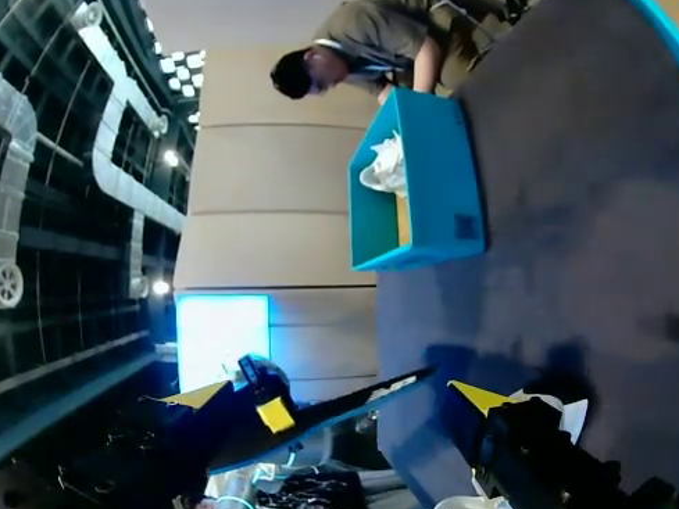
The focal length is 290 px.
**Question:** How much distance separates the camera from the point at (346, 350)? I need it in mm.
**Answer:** The z-distance from the camera to the point at (346, 350) is 2031 millimeters.

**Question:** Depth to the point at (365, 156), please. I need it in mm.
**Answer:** The distance between the lens and the point at (365, 156) is 723 millimeters.

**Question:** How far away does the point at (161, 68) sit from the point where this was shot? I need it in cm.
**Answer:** In this image, the depth of the point at (161, 68) is roughly 365.2 centimeters.

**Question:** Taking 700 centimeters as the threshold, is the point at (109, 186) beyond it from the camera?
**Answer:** No.

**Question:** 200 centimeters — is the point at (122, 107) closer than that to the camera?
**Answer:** No.

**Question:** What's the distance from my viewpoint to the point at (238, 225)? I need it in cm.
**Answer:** The point at (238, 225) lies at roughly 214.4 centimeters from the camera.

